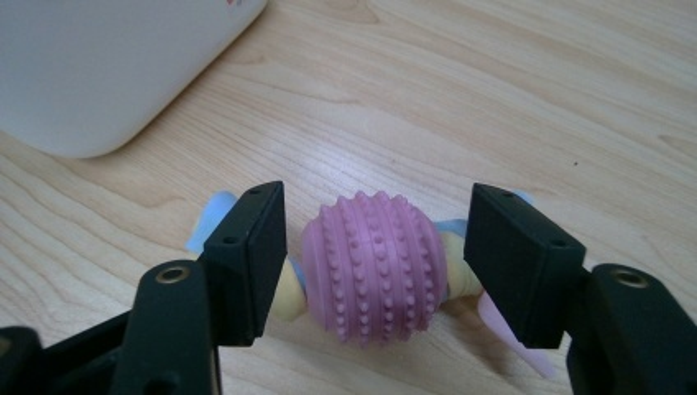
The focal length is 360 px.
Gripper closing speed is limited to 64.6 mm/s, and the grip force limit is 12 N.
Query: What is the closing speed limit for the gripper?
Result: 64.6 mm/s
Query: Checking: how far is the table at pixel column 508, row 99 from the pink studded toy at pixel column 373, row 265? Round it.
Result: 15 cm
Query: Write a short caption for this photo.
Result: Robot gripper around a studded toy
Query: I need to know: is the point at column 487, row 68 over 40 cm from the camera? Yes or no?
Result: No
Query: is the point at column 612, row 46 nearer to camera compared to the point at column 18, row 68
Yes or no?
Result: No
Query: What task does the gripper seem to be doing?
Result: Picking up a toy
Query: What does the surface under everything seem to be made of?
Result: Wood or wood-look laminate
Query: From where the camera is, is the pink studded toy at pixel column 373, row 265 the more distant one compared to the table at pixel column 508, row 99? Yes or no?
Result: No
